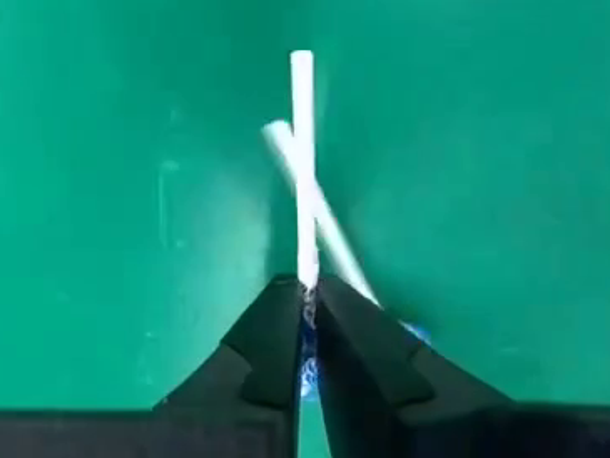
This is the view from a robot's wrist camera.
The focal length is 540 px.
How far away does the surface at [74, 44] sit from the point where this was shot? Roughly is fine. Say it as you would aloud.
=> ninety-two millimetres
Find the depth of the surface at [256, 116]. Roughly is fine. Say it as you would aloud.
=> one hundred one millimetres
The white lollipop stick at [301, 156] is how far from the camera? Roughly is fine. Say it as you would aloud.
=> one hundred two millimetres
